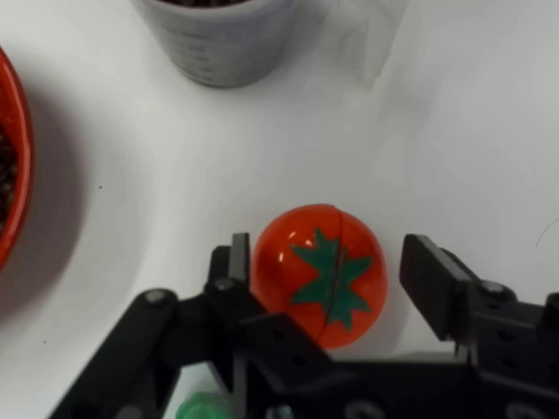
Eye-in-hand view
Question: Give me the depth of the tomato at pixel (320, 273). Tell me briefly.
Answer: Seen from the camera, the tomato at pixel (320, 273) lies at a depth of 167 millimeters.

Question: Report the depth value at pixel (217, 93). Tell me briefly.
Answer: The z-distance from the camera to pixel (217, 93) is 221 millimeters.

Question: Report the depth value at pixel (173, 322). Tell me briefly.
Answer: Pixel (173, 322) is at a depth of 105 millimeters.

Question: Give me the range from the camera to pixel (535, 212). Tell me briefly.
Answer: From the lens, pixel (535, 212) is about 218 millimeters away.

Question: Farther one, pixel (432, 355) or pixel (459, 312)? Tell me briefly.
Answer: Comparing how far pixel (432, 355) and pixel (459, 312) are from the camera, the farther is pixel (432, 355).

Question: Pixel (299, 192) — depth? Tell me briefly.
Answer: The distance from the camera to pixel (299, 192) is 217 millimeters.

Question: How far does pixel (202, 250) lie from the point of view of this shot? Tell me briefly.
Answer: The camera is separated from pixel (202, 250) by 213 millimeters.

Question: Judging from the image, how far is the tomato at pixel (320, 273) from pixel (217, 93)? Tell me briefly.
Answer: The Euclidean distance from the tomato at pixel (320, 273) to pixel (217, 93) measures 112 millimeters.

